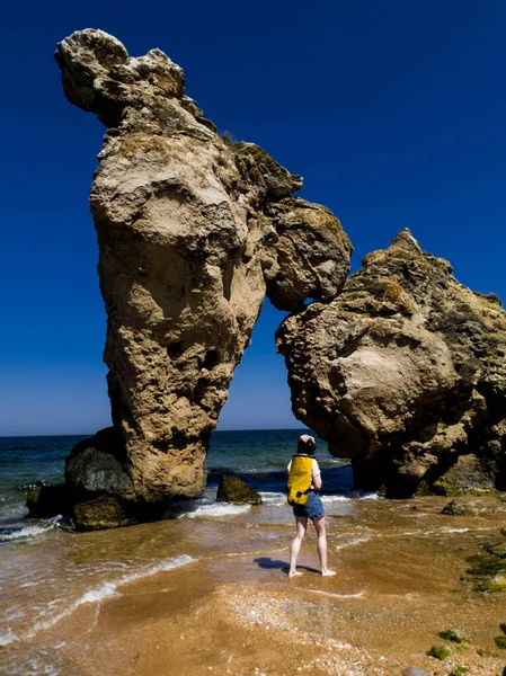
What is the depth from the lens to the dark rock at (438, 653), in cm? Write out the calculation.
Edges: (426, 653), (451, 653)
Real span across the view ≈ 22.8 cm
Span in the image = 451 − 426 = 25 px
Focal length ≈ 480 px
Distance from the camera = focal length × real span / span in the image = 480 × 22.8 / 25 = 437.8 cm
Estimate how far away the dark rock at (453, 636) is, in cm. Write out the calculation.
Edges: (438, 632), (467, 640)
Real span across the view ≈ 30.0 cm
Span in the image = √((467 − 438)² + (640 − 632)²) = 30 px
Distance from the camera = focal length × real span / span in the image = 480 × 30.0 / 30 = 480.0 cm
